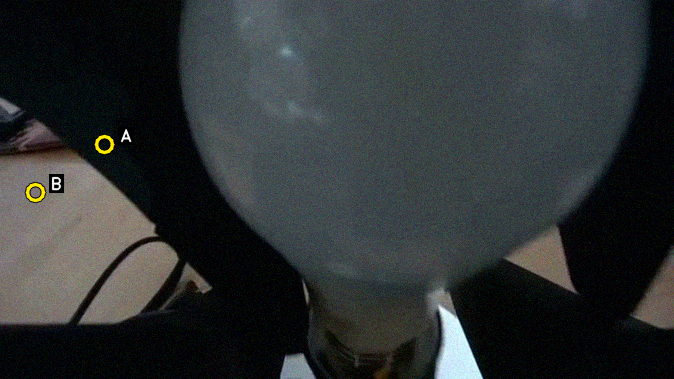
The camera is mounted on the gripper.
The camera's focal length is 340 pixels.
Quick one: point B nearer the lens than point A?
No.
